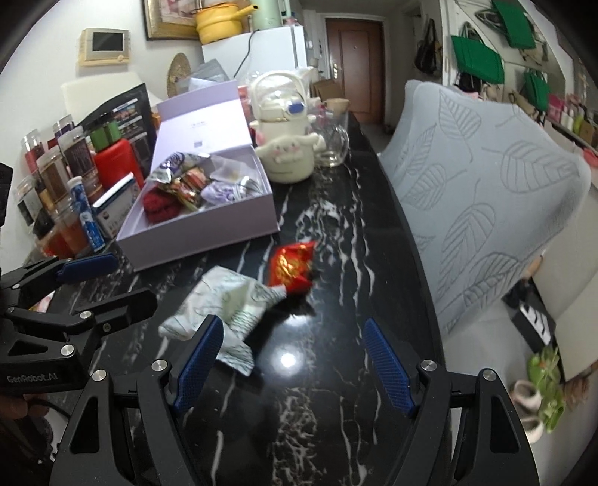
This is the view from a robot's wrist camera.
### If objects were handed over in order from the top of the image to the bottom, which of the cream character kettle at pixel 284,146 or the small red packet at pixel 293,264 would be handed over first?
the cream character kettle

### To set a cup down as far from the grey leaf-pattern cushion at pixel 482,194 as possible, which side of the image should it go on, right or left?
left

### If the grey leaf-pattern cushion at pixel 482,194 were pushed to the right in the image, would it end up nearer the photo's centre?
no

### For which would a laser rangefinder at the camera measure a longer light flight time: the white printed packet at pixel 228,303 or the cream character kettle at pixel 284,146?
the cream character kettle

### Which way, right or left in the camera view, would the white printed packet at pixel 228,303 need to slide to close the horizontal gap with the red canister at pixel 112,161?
left

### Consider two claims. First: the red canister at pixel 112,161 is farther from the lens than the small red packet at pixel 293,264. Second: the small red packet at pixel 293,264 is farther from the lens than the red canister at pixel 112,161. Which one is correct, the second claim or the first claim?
the first claim

